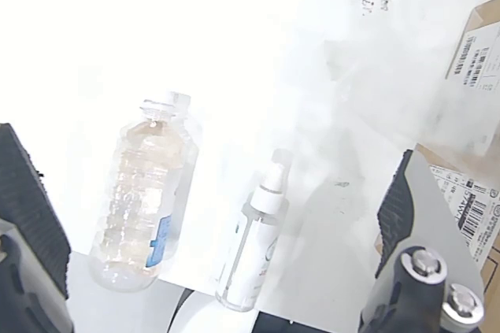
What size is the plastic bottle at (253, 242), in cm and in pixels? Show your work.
Physical size ≈ 14.0 cm
Edge pixels: (232, 309), (279, 163)
Size in the image = √((279 - 232)² + (309 - 163)²) = 153 px
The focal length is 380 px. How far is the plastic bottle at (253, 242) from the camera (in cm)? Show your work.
Distance from the camera = focal length · physical size / size in the image = 380 · 14.0 / 153 = 34.8 cm
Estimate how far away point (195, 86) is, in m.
0.358
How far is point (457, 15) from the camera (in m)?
0.324
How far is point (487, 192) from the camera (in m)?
0.205
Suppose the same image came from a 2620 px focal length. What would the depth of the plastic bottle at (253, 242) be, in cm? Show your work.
Distance from the camera = focal length · physical size / size in the image = 2620 · 14.0 / 153 = 239.7 cm
